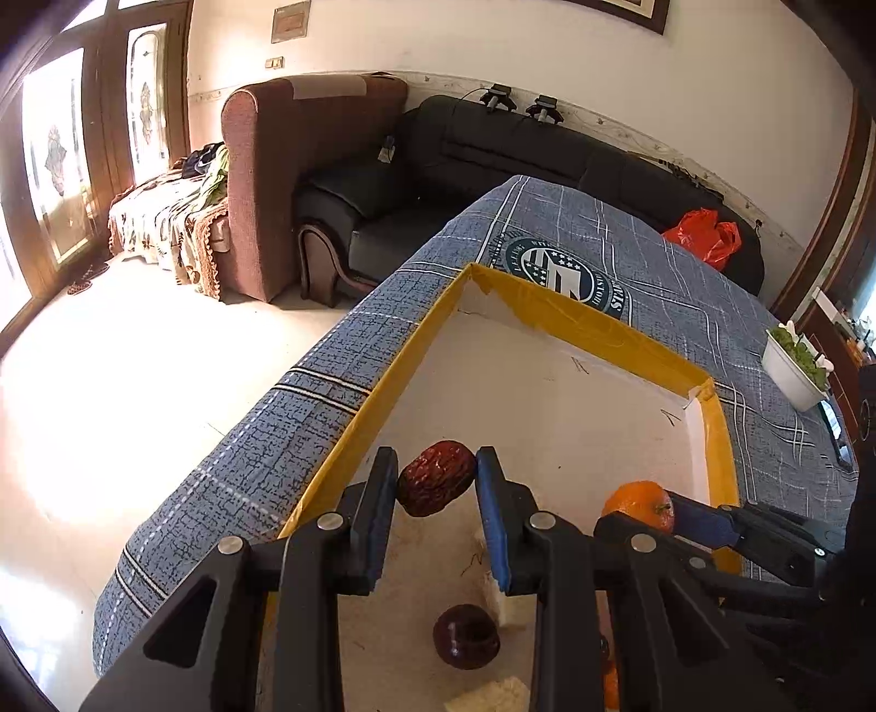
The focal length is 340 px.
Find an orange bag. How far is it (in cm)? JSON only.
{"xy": [706, 235], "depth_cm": 78.2}
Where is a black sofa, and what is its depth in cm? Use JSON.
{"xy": [547, 147], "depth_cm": 113.3}
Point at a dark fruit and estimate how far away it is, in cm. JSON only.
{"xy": [466, 635], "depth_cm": 9.8}
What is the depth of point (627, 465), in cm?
19.1
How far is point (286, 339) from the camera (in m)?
1.214
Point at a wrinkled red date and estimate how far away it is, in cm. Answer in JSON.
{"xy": [436, 478], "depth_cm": 10.8}
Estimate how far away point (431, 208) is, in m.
1.234
